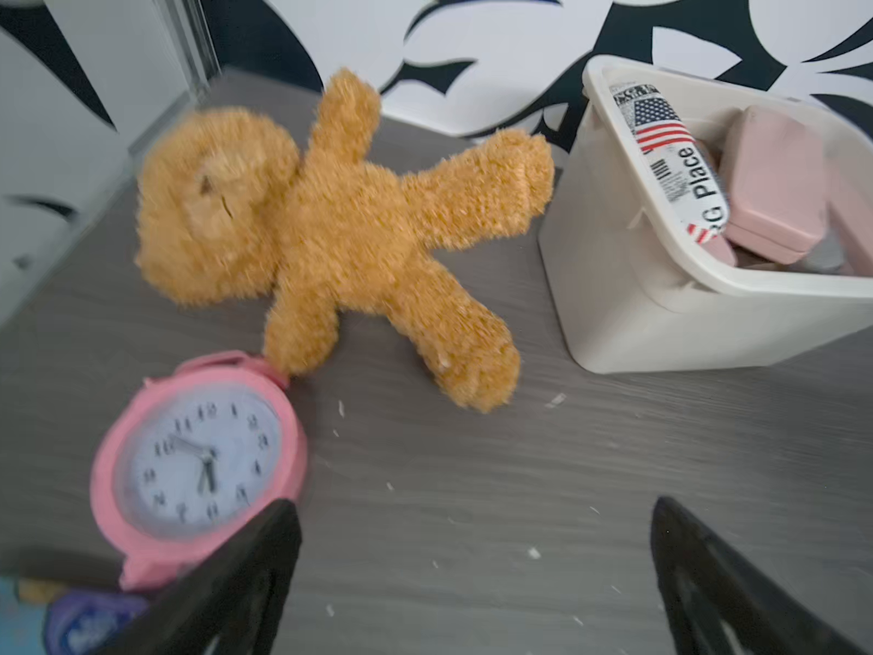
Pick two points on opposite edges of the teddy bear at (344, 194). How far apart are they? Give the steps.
True size ≈ 20.4 cm
Endpoints: (310, 370), (366, 83)
Apparent size = sqrt((366 - 310)^2 + (370 - 83)^2) = 292 px
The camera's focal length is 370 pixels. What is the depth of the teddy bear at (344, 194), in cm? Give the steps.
Depth = focal length * true size / apparent size = 370 * 20.4 / 292 = 25.8 cm
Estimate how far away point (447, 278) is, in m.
0.28
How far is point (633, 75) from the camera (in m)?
0.32
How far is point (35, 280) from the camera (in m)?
0.28
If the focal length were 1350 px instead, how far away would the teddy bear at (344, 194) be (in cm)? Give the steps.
Depth = focal length * true size / apparent size = 1350 * 20.4 / 292 = 94.3 cm
